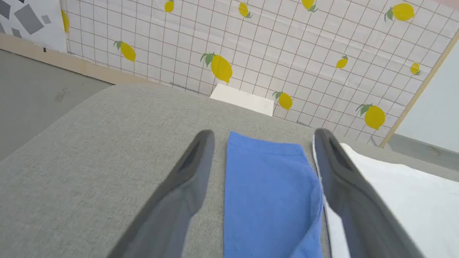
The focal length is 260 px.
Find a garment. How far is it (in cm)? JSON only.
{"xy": [274, 202], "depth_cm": 27.2}
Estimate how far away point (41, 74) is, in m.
0.966
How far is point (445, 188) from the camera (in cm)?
38.4
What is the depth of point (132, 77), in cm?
96.1
